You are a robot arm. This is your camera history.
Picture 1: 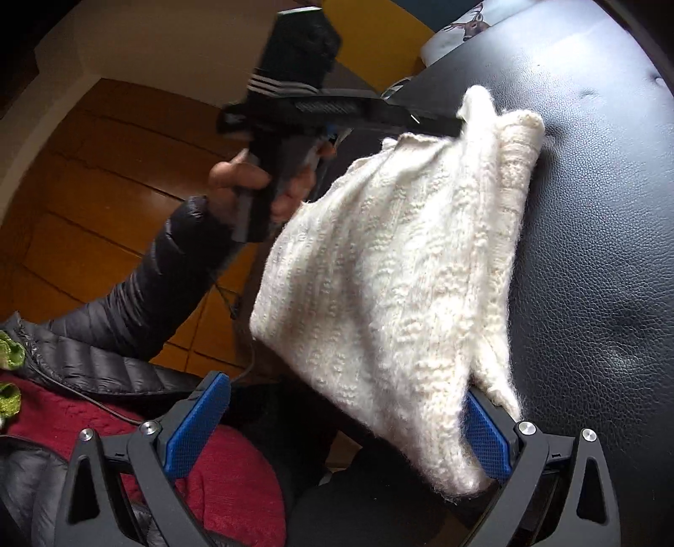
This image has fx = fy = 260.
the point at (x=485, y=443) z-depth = 2.4 in
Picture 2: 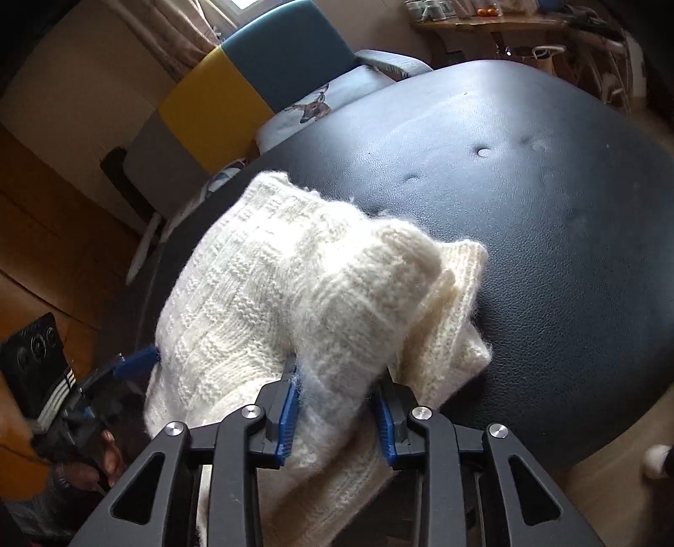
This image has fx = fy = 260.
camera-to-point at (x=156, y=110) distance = 24.8 in
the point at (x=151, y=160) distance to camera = 30.4 in
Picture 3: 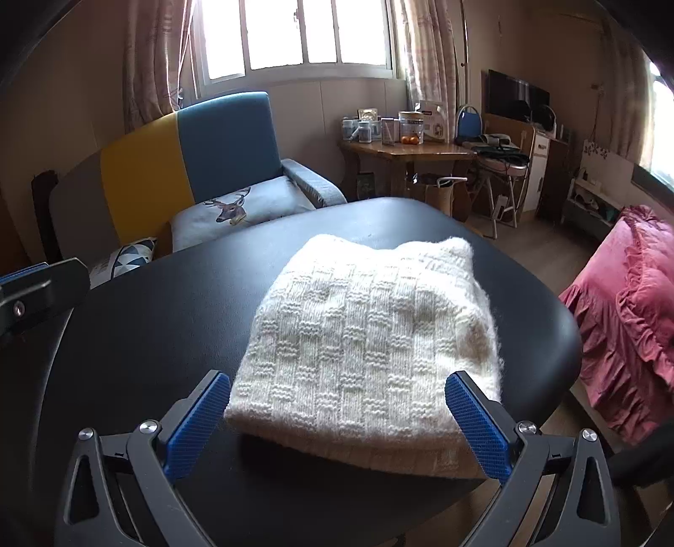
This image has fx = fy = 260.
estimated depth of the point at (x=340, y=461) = 8.0 in
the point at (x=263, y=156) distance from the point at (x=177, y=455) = 42.9 in
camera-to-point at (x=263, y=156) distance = 36.7 in
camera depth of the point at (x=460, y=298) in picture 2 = 4.0 in
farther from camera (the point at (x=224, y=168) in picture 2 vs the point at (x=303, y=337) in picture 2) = the point at (x=224, y=168) in picture 2
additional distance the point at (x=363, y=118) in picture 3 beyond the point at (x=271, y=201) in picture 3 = 13.1 in
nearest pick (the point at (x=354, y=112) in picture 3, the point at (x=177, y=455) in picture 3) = the point at (x=177, y=455) in picture 3
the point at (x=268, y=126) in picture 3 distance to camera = 35.0 in
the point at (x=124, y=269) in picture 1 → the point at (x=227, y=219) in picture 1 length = 54.9 in
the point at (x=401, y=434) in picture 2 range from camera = 2.8 in
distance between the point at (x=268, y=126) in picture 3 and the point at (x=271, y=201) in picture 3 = 15.1 in
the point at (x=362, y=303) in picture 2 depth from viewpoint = 3.3 in
